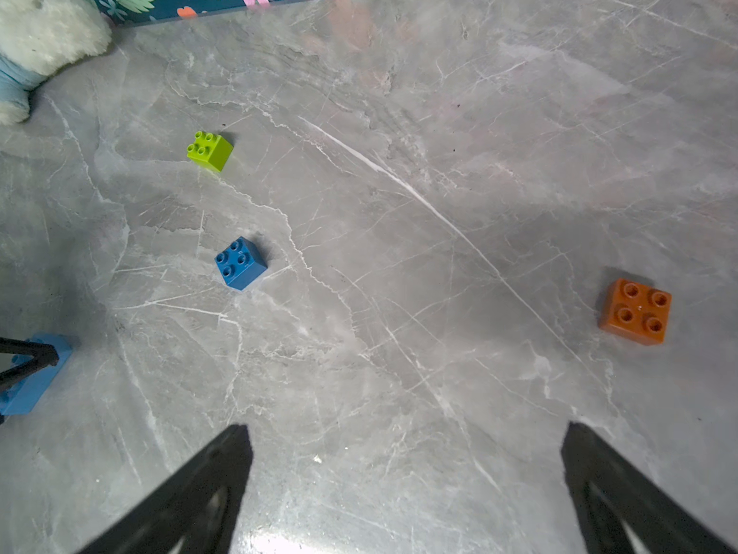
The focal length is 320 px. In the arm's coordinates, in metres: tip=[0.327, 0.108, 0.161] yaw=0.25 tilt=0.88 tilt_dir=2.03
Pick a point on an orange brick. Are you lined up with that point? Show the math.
Orange brick: pixel (636, 310)
Going straight down, the gripper lands at: (448, 418)
Gap right in the picture ≈ 0.126 m
Gap up in the picture ≈ 0.063 m
Picture right, in the arm's axes = (cos(yaw), sin(yaw)) = (cos(0.25), sin(0.25)) = (0.969, 0.247)
Picture up, in the arm's axes = (-sin(yaw), cos(yaw)) = (-0.247, 0.969)
Move = gap right × picture right + gap up × picture up = 0.126 × (0.969, 0.247) + 0.063 × (-0.247, 0.969) = (0.107, 0.092) m
New position = tip + move = (0.327, 0.108) + (0.107, 0.092) = (0.434, 0.200) m
Distance to move = √(0.107² + 0.092²) = 0.141 m
Lined up (within 0.02 m)? 0.141 ≥ 0.02, so no
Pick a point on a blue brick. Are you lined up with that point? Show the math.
Blue brick: pixel (240, 260)
Going straight down, the gripper lands at: (448, 418)
Gap right in the picture ≈ -0.176 m
Gap up in the picture ≈ 0.117 m
Picture right, in the arm's axes = (cos(yaw), sin(yaw)) = (cos(0.25), sin(0.25)) = (0.969, 0.247)
Picture up, in the arm's axes = (-sin(yaw), cos(yaw)) = (-0.247, 0.969)
Move = gap right × picture right + gap up × picture up = -0.176 × (0.969, 0.247) + 0.117 × (-0.247, 0.969) = (-0.199, 0.070) m
New position = tip + move = (0.327, 0.108) + (-0.199, 0.070) = (0.128, 0.178) m
Distance to move = √((-0.199)² + 0.070²) = 0.211 m
Lined up (within 0.02 m)? 0.211 ≥ 0.02, so no
